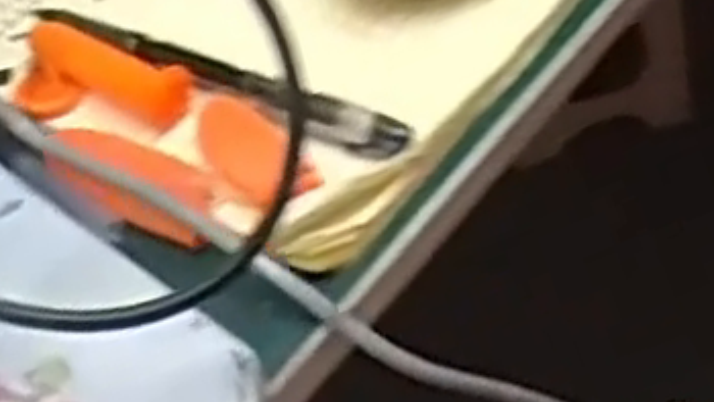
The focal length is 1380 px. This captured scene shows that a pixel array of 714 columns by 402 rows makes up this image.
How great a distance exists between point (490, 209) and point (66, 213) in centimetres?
96.2

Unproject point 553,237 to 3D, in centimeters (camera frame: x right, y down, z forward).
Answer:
(18.5, 3.4, 130.3)

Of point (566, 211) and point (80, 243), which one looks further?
point (566, 211)

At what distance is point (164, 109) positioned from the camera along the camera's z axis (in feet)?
1.404

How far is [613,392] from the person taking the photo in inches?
49.16

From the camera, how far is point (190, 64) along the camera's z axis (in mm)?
432

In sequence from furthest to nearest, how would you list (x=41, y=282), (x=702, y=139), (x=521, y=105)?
(x=702, y=139), (x=521, y=105), (x=41, y=282)

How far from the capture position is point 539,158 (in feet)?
4.348

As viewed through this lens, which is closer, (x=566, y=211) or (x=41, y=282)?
(x=41, y=282)

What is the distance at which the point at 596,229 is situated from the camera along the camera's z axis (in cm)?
127.6

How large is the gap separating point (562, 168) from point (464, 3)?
0.875 m

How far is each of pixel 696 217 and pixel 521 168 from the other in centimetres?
19.2

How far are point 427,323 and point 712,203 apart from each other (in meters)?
0.299

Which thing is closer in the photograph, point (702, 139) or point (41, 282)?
point (41, 282)

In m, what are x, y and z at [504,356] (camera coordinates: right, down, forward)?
(0.139, 0.146, 1.309)

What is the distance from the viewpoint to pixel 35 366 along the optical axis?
365 millimetres

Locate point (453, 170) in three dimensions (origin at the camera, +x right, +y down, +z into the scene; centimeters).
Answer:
(2.9, -0.9, 41.2)

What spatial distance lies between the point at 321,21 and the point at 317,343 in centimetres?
12.3

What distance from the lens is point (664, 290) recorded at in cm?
123.0

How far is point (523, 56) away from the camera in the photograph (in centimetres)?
43.9

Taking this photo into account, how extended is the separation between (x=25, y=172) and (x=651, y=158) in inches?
36.13

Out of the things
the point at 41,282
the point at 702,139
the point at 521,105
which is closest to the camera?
the point at 41,282

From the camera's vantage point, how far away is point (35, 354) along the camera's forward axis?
36.6cm
